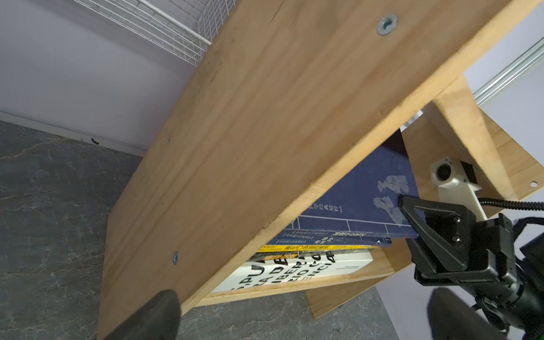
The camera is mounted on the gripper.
**Give me the direct distance from the spot at pixel (223, 29) to the yellow book at (308, 248).**
about 214mm

**Give me the direct distance from the spot at pixel (363, 142) to the spot at pixel (383, 51).**
about 40mm

**Give me the direct distance from the spot at pixel (29, 97) to the spot at pixel (290, 230).**
about 482mm

**Give me the direct distance from the spot at pixel (154, 247) to the spot at pixel (180, 224).**
about 54mm

**Tell me the distance between the camera and the spot at pixel (383, 51).**
about 109mm

